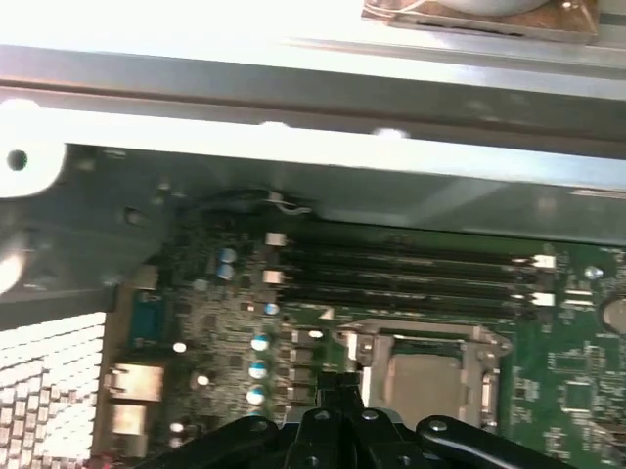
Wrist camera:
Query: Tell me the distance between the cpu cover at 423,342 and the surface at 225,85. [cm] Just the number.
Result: 18.6
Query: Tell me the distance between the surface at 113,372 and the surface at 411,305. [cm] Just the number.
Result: 15.9
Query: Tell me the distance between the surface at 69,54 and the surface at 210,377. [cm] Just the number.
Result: 18.0
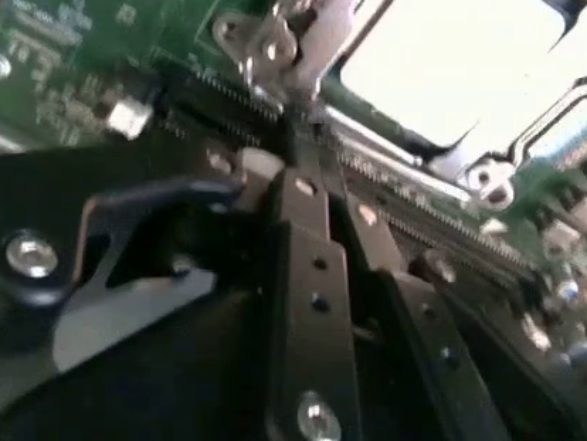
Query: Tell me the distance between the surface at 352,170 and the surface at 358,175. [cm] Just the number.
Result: 0.2
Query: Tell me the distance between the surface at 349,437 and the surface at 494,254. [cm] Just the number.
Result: 13.8
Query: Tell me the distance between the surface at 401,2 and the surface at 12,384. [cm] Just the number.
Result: 11.3
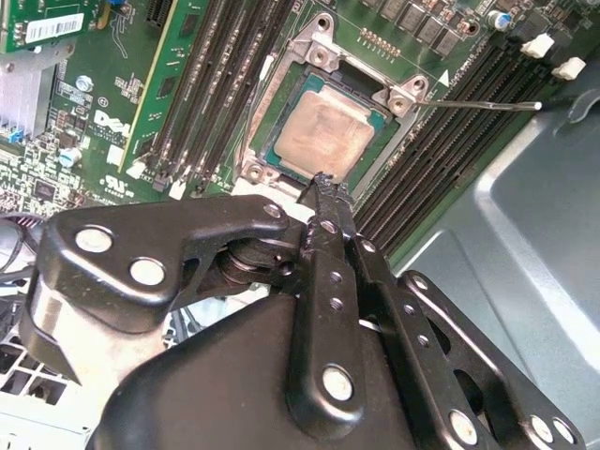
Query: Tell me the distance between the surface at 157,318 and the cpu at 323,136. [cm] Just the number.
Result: 14.8
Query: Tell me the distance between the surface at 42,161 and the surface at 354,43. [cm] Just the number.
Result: 18.7
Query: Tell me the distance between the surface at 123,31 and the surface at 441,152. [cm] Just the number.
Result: 17.2
